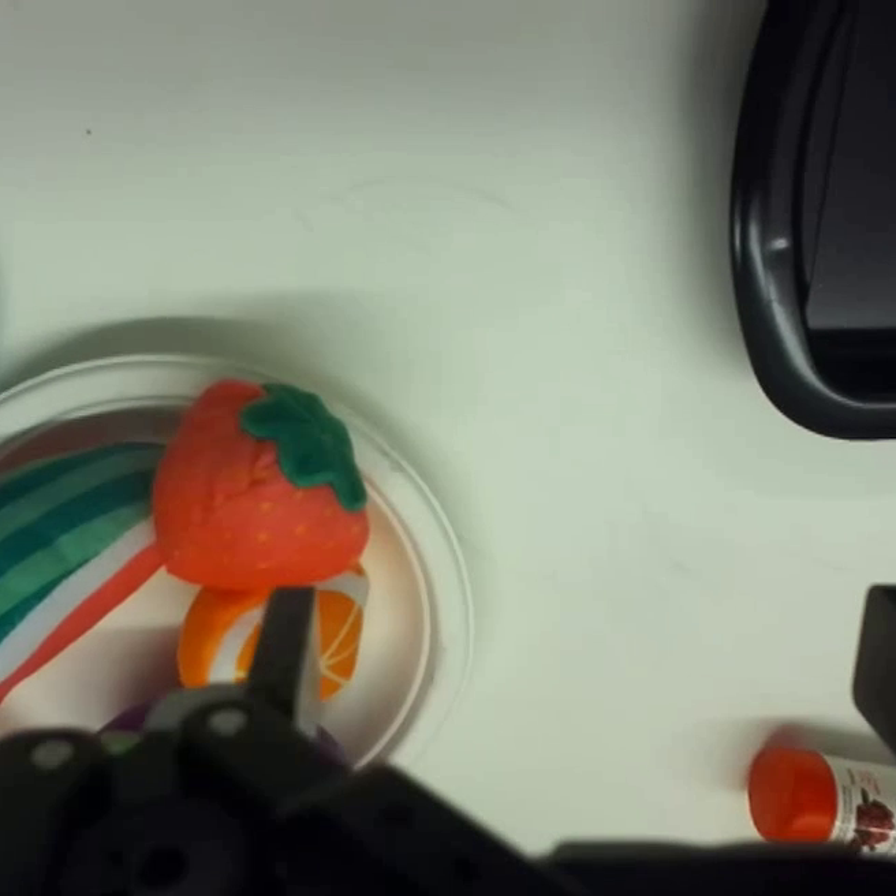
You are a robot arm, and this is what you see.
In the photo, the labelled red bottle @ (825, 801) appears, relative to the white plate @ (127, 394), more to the right.
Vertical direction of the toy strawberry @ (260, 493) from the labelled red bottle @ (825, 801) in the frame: up
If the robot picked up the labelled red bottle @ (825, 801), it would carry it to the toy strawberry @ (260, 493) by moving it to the left in the frame.
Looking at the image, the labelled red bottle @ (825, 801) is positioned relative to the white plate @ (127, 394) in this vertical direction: down.
